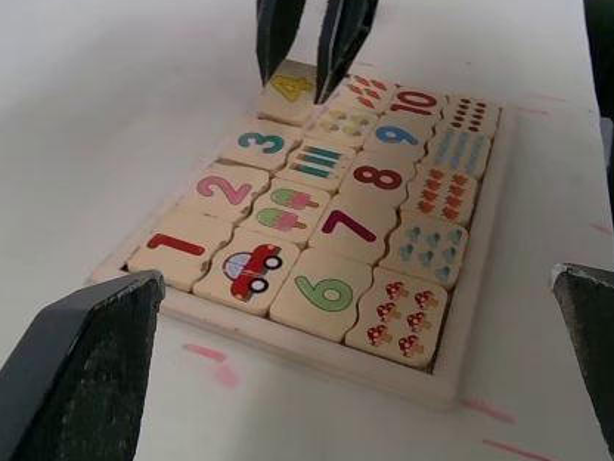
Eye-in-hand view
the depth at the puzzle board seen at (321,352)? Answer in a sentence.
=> Along the camera's viewing axis, the puzzle board seen at (321,352) is 188 mm out.
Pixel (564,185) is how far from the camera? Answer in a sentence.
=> The depth at pixel (564,185) is 270 mm.
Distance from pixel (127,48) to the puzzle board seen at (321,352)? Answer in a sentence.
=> The puzzle board seen at (321,352) and pixel (127,48) sit about 243 mm from each other.
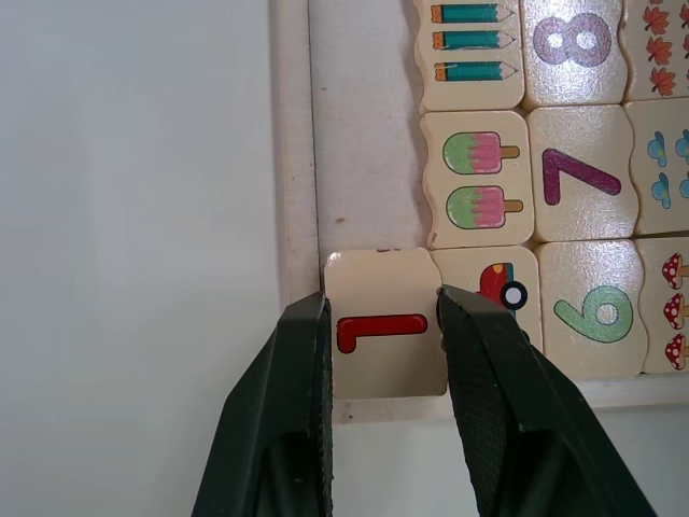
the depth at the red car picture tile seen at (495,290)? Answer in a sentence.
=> Along the camera's viewing axis, the red car picture tile seen at (495,290) is 111 mm out.
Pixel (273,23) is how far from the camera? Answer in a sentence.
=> The depth at pixel (273,23) is 110 mm.
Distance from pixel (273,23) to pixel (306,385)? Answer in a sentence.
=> Pixel (306,385) and pixel (273,23) sit about 93 mm from each other.
